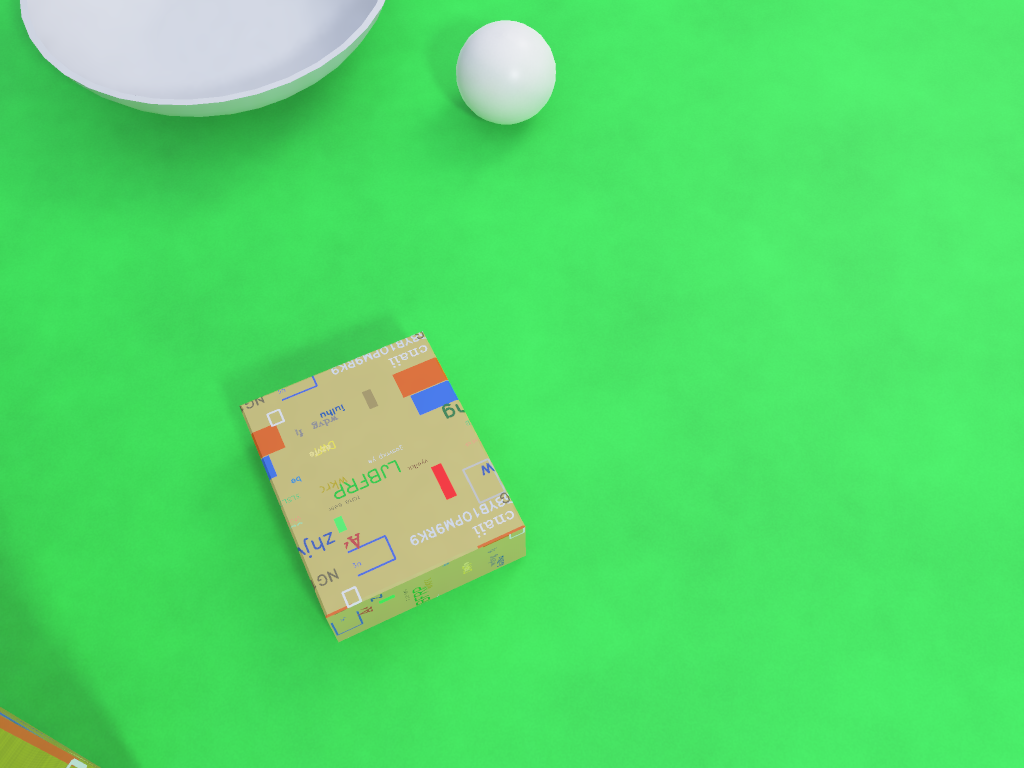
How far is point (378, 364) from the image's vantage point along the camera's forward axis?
390 millimetres

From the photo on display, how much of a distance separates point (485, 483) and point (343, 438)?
5.2 cm

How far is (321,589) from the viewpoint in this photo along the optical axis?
0.35m

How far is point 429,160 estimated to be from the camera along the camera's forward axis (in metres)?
0.47

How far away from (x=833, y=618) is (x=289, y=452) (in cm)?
19.3

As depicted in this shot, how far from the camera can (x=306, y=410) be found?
14.99 inches

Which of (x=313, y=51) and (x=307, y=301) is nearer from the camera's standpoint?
(x=307, y=301)

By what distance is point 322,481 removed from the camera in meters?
0.37

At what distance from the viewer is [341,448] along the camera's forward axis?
1.225 feet

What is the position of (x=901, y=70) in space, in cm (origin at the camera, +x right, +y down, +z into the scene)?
(17.7, -14.2, 49.5)

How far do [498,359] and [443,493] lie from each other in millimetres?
76

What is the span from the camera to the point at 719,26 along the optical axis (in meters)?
0.51

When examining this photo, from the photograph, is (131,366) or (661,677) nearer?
(661,677)

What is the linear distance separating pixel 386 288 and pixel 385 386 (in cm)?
6.7

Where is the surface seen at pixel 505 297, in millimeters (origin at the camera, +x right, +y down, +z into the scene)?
(-3, -35, 437)

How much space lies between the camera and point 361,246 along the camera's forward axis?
17.73 inches

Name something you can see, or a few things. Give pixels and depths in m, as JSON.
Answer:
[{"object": "box", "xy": [383, 484], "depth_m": 0.366}]

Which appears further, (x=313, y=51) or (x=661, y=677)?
(x=313, y=51)
